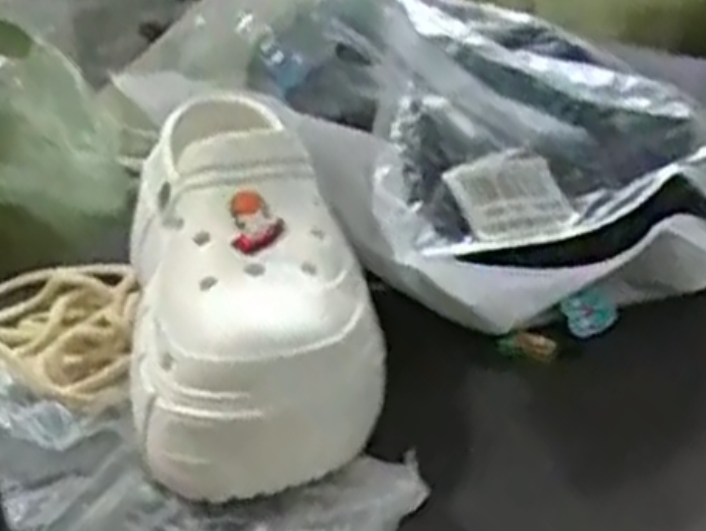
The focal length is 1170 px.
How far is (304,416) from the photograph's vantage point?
1.587 ft

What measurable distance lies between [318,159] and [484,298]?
0.130 m

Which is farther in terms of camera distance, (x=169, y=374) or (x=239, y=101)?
(x=239, y=101)

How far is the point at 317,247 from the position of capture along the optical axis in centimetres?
51.7

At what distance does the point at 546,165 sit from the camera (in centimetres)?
54.4

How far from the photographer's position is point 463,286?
1.606ft

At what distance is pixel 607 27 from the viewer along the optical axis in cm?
132.0

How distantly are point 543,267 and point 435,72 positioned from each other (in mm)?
148

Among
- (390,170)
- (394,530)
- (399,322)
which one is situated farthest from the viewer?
(399,322)

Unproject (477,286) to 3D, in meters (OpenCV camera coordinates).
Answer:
(0.052, 0.009, 0.496)

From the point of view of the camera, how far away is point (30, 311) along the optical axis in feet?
1.981

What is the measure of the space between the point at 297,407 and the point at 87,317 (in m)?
0.153

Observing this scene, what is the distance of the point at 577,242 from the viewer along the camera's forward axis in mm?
525

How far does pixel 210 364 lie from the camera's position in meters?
0.470

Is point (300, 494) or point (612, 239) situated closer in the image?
point (300, 494)

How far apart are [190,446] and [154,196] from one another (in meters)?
0.163

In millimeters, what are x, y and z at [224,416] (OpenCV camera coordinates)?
(-52, 61, 472)

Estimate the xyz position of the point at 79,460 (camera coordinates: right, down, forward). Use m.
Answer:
(-0.119, 0.085, 0.508)

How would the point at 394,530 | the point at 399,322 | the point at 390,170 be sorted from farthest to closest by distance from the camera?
1. the point at 399,322
2. the point at 390,170
3. the point at 394,530

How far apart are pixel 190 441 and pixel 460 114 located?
0.809 ft

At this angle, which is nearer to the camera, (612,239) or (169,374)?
(169,374)

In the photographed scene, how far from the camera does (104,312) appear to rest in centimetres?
58.8
